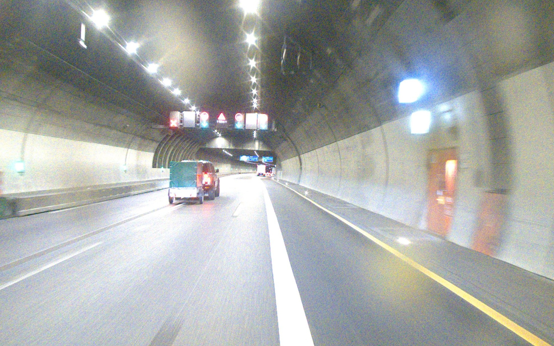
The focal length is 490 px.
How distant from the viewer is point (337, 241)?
10.4 meters

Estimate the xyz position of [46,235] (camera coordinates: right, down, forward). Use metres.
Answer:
(-5.17, 1.32, 10.90)

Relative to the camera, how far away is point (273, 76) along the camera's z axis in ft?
95.4

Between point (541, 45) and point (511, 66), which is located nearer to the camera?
point (541, 45)

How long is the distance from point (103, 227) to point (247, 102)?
120ft

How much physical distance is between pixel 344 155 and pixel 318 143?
8.62 m

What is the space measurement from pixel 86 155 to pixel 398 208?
85.8ft

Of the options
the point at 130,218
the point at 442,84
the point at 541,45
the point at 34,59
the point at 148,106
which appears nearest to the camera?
the point at 541,45

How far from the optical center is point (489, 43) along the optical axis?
8314mm

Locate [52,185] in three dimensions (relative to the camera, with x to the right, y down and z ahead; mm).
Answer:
(-13144, 675, 28496)

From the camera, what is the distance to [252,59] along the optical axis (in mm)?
27162

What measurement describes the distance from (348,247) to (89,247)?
4.98 metres

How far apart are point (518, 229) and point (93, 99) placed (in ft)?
90.9

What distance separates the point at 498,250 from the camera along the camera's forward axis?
861cm

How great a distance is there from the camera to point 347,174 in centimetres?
2520

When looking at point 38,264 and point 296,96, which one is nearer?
point 38,264

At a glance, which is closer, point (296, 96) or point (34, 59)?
point (34, 59)

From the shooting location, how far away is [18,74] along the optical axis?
21.4 meters

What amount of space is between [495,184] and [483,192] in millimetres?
558

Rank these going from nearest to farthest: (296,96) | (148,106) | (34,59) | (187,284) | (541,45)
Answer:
(187,284)
(541,45)
(34,59)
(296,96)
(148,106)

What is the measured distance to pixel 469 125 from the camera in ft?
33.4

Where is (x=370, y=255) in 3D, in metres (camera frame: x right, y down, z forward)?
(1.67, 1.40, 8.67)

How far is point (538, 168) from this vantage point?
776cm
